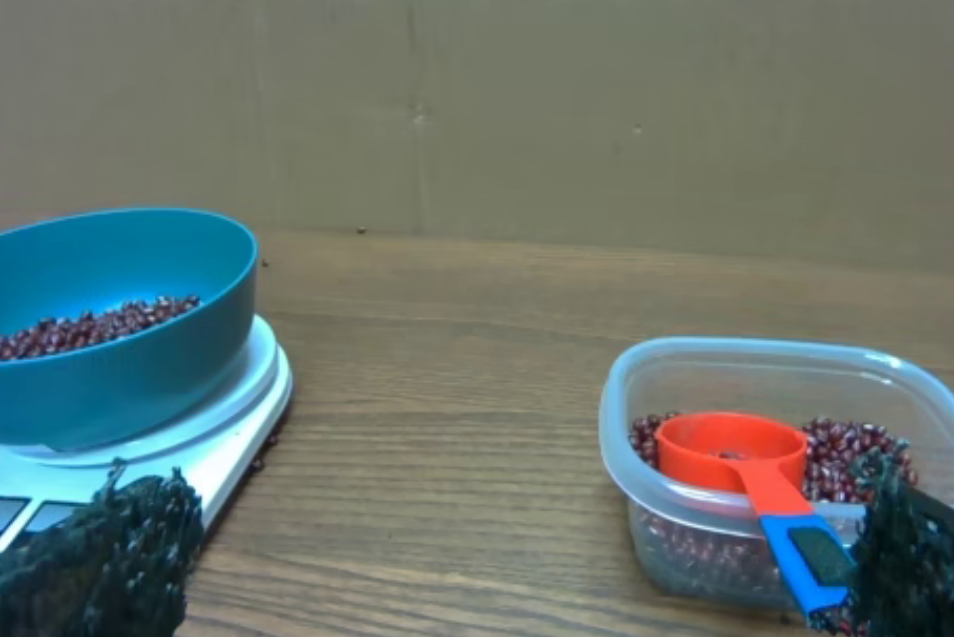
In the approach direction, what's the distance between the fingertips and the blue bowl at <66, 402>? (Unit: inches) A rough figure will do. 6
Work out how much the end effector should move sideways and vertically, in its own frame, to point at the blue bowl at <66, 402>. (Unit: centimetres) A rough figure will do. left 20 / down 10
